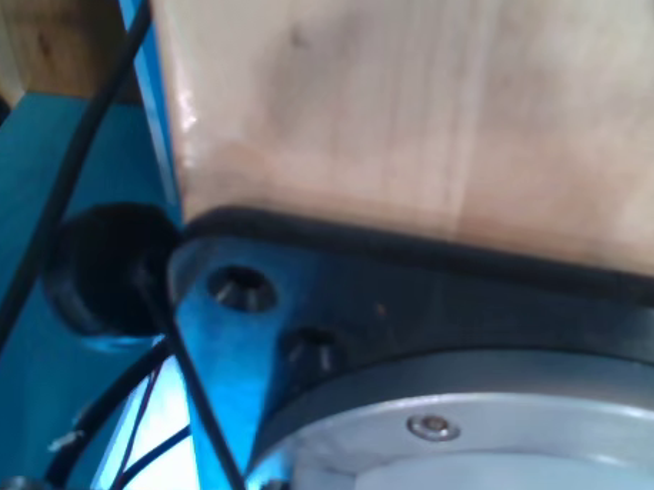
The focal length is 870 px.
Q1. Can you tell if the spot at pixel (419,315) is more than 6.5 inches away from the camera?
A1. No

Q2. What is the distance between the spot at pixel (263,409) and the silver flange near (543,476), measured point to point (inches)? A rough figure will do. Reply in plain English.
A2. It's about 2 inches.

Q3. The silver flange near (543,476) — depth (inches)? A rough figure will do. Reply in plain English.
A3. Close to 5 inches.

Q4. How far does the spot at pixel (581,407) lie from the point of view of this shot (inches)? A rough figure will do. Reply in plain English.
A4. 5 inches, roughly.

